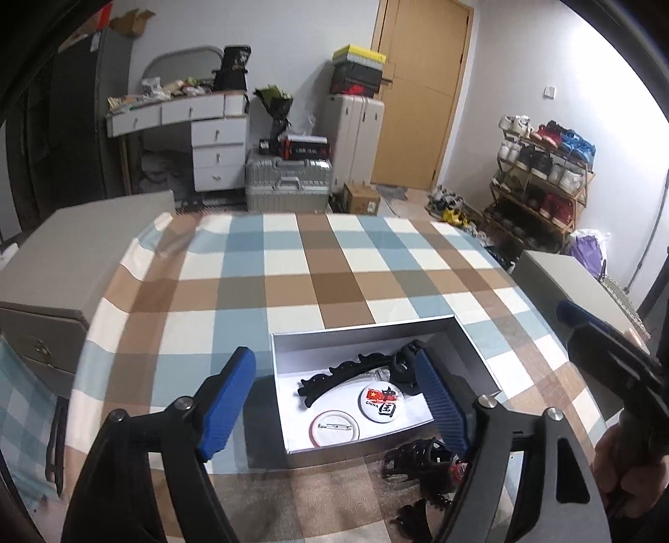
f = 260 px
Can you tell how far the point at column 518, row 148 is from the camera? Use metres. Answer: Roughly 1.091 metres.
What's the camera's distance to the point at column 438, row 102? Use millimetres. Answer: Its depth is about 1721 millimetres.
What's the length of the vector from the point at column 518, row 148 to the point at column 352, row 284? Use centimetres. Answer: Roughly 154.3 centimetres in a straight line.
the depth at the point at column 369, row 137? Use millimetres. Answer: Its depth is about 1408 millimetres.
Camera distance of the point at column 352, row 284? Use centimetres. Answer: 36.2 centimetres or so.
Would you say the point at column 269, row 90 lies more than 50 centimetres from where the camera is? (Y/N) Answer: Y
